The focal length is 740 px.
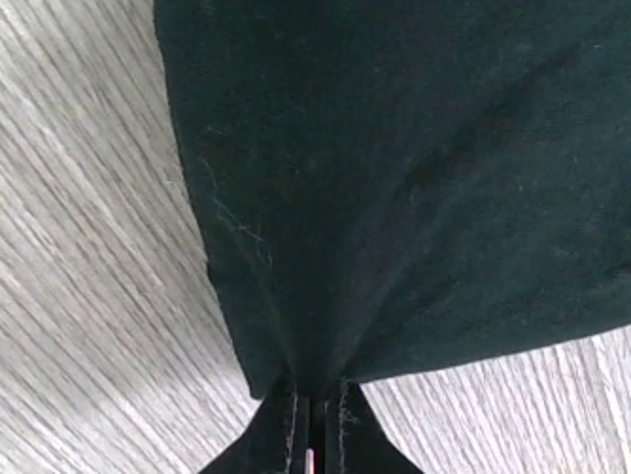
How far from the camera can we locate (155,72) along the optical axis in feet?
0.408

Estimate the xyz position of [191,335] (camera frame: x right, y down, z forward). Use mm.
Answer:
(-25, 20, 149)

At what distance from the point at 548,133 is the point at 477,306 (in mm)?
40

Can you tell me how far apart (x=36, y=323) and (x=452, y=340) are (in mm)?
87

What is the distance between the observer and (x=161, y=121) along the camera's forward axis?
0.421 ft

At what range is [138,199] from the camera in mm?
133

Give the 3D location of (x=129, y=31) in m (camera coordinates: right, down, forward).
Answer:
(-0.029, -0.032, 0.120)

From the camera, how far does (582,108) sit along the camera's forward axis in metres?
0.147

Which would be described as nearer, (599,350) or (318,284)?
(318,284)

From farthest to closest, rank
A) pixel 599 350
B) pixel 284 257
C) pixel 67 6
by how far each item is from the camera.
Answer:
1. pixel 599 350
2. pixel 284 257
3. pixel 67 6

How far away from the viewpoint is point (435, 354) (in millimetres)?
164

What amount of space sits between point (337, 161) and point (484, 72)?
0.031 meters

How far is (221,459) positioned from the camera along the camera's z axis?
0.097 m

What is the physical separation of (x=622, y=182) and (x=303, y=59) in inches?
3.17

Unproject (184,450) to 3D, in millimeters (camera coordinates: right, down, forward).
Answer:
(-29, 47, 161)

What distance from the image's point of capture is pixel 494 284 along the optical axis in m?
0.160

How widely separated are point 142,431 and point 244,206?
0.056 meters

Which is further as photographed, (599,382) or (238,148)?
(599,382)

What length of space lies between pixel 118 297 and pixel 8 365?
0.079 feet

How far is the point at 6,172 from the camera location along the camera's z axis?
123mm

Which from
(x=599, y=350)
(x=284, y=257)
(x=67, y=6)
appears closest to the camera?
(x=67, y=6)

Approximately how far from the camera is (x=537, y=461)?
8.14 inches
